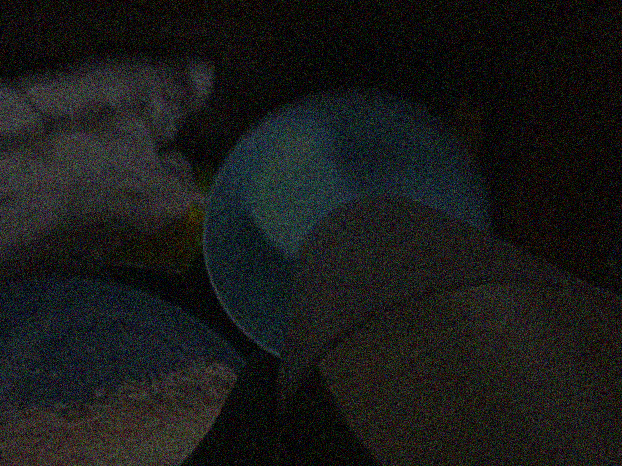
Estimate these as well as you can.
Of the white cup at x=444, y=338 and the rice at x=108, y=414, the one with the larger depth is the rice.
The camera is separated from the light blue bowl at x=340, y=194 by one hundred ninety-nine millimetres.
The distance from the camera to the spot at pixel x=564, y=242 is two hundred forty-three millimetres.
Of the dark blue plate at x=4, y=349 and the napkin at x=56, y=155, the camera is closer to the napkin.
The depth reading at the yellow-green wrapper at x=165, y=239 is two hundred one millimetres.
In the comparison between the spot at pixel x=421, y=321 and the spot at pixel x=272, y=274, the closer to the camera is the spot at pixel x=421, y=321.
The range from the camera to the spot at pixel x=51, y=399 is two hundred thirty-two millimetres.
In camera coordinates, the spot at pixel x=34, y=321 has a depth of two hundred thirteen millimetres.
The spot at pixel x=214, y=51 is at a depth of two hundred six millimetres.
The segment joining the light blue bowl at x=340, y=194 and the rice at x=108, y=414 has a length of one hundred eighty-four millimetres.
